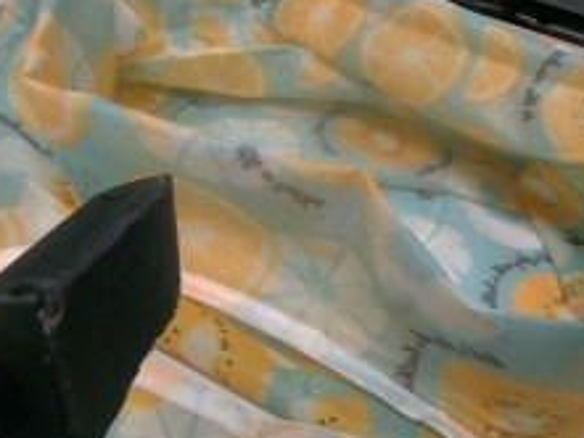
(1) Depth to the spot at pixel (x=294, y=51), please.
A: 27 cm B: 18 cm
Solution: A
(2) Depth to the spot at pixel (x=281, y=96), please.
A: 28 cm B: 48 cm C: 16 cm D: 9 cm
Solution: A
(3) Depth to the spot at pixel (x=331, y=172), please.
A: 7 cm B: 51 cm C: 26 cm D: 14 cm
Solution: D
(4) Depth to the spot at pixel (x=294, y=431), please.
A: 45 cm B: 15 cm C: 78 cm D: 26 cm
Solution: B
